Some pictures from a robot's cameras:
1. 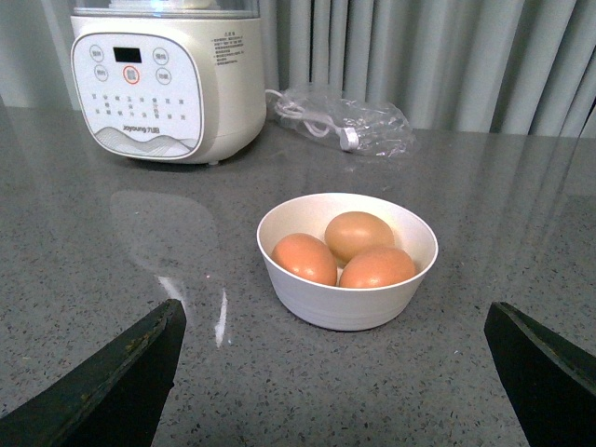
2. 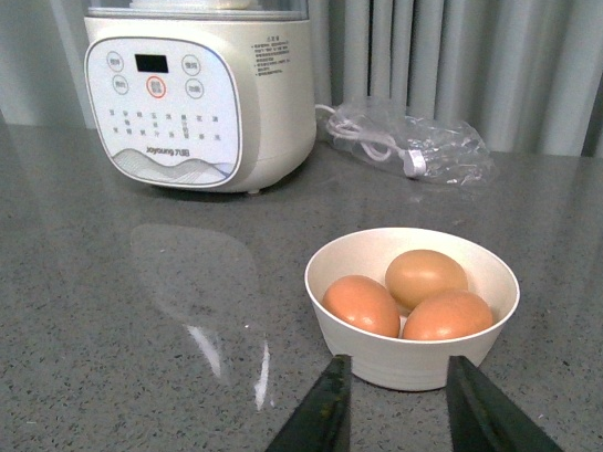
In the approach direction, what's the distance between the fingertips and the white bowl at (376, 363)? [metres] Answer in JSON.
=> {"result_m": 0.093}
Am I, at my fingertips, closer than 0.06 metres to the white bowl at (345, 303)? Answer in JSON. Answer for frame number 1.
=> {"result": false}
